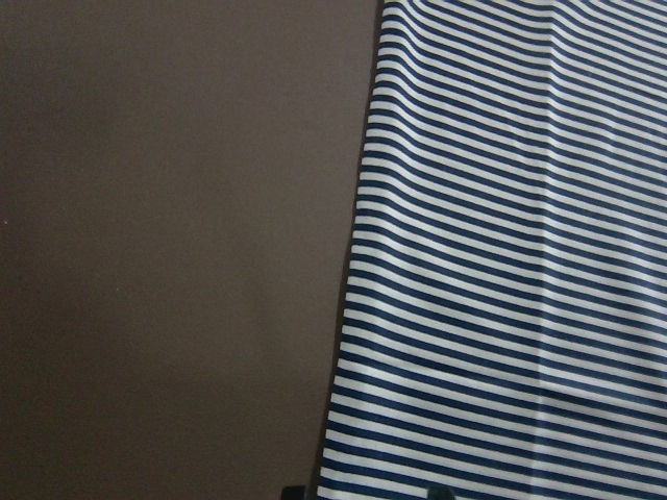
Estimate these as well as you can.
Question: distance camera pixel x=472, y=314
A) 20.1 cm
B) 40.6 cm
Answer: A

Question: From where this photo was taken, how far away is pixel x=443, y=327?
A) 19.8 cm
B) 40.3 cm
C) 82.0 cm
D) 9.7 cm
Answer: A

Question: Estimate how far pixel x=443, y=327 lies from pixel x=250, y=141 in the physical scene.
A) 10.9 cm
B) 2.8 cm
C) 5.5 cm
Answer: A

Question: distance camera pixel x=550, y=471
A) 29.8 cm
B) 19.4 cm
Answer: B

